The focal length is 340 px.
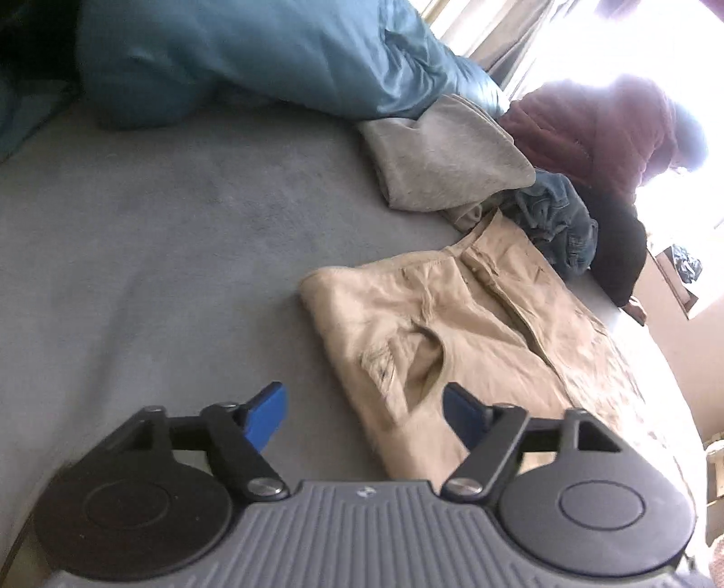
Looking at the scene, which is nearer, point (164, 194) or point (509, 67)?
point (164, 194)

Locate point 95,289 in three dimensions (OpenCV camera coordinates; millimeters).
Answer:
(-166, -15, 159)

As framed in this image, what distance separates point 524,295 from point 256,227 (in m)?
0.30

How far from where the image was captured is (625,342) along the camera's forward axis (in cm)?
56.0

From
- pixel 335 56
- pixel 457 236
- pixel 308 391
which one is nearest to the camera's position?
pixel 308 391

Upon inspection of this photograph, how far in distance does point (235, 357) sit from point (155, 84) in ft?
0.79

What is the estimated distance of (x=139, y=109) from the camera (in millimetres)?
212

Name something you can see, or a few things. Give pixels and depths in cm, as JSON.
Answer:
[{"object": "folded grey sweatshirt", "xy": [448, 154], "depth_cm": 35.5}, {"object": "trousers", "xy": [453, 326], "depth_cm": 26.4}, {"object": "glossy teal duvet", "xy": [272, 59], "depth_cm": 23.3}, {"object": "grey bed cover", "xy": [159, 249], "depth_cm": 19.5}, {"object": "maroon jacket", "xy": [602, 131], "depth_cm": 51.9}]

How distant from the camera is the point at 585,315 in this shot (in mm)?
432

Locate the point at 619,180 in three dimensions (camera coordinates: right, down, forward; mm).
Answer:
(552, -286, 530)

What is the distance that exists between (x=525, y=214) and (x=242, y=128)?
393 millimetres

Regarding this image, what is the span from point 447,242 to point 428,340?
0.537 feet

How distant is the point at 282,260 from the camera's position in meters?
0.24

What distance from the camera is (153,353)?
16.2 centimetres

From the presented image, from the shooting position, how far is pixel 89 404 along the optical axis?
0.424 feet

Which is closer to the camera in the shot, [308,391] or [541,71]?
[308,391]

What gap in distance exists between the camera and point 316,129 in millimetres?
358

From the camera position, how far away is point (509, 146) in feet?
1.24
